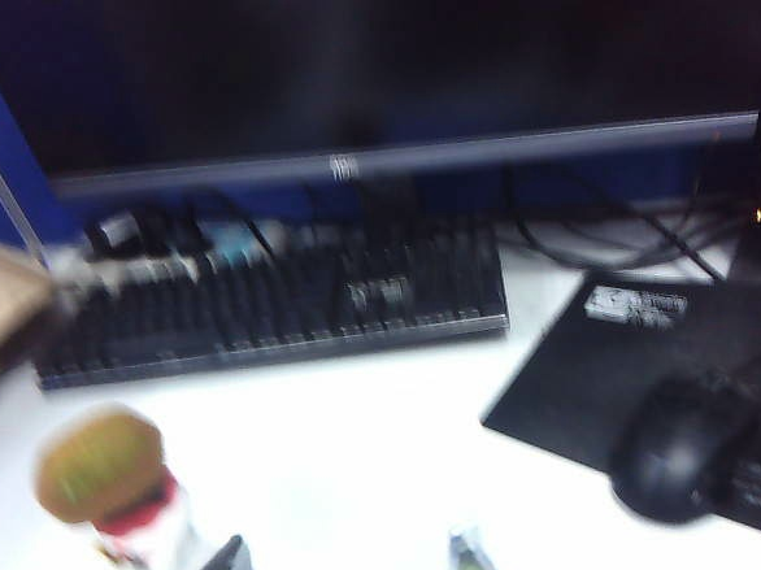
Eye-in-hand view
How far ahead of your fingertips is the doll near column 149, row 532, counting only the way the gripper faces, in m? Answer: 0.166 metres from the fingertips.
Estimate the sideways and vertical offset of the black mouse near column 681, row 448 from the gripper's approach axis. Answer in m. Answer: In the gripper frame, pointing the fingers straight at the black mouse near column 681, row 448 calls for a shift of 0.163 metres to the right and 0.161 metres down.
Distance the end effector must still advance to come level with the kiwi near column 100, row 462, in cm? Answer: 17.0 centimetres from the fingertips.
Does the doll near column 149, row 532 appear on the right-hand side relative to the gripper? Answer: No.
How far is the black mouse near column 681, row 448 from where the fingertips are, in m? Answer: The fingertips are 0.296 metres from the black mouse near column 681, row 448.
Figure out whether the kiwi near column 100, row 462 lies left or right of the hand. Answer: I'd say left.
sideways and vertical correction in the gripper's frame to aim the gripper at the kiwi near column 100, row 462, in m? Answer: The in-plane displacement from the gripper axis to the kiwi near column 100, row 462 amounts to 0.161 metres to the left and 0.162 metres down.
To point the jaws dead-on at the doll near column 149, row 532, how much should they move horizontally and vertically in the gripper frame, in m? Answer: To center the doll near column 149, row 532 on the tool axis, the gripper moves 0.144 metres to the left and 0.216 metres down.
